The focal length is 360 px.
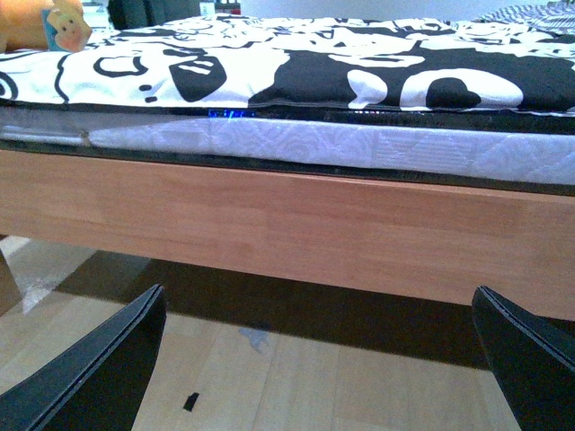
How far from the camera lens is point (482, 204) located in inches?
15.37

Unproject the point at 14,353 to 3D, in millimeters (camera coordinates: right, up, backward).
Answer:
(-555, -272, -721)

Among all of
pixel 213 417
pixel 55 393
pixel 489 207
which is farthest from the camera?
pixel 213 417

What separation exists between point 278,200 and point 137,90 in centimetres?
22.4

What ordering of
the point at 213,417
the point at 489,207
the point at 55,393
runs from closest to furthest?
the point at 55,393
the point at 489,207
the point at 213,417

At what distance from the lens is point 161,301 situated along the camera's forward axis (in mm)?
93

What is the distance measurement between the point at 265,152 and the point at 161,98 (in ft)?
0.48

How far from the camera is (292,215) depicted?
0.46 metres

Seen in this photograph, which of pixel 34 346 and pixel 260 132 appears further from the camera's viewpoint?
pixel 34 346

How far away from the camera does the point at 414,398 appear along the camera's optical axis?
621 mm

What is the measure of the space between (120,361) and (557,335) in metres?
0.09

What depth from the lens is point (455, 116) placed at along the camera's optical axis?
376 millimetres

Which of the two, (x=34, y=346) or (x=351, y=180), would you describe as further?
(x=34, y=346)

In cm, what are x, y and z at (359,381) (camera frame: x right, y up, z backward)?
(13.2, -29.7, -65.4)

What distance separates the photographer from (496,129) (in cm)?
37.4

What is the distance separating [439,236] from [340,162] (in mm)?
147

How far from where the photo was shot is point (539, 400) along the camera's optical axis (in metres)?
0.08

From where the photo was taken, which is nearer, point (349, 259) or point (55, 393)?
point (55, 393)

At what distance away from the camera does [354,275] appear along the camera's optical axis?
1.569ft

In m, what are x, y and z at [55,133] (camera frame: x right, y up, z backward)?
(-0.327, 0.122, -0.498)

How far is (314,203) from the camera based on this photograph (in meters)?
0.44

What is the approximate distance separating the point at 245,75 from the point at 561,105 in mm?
334

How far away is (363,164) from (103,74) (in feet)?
1.17
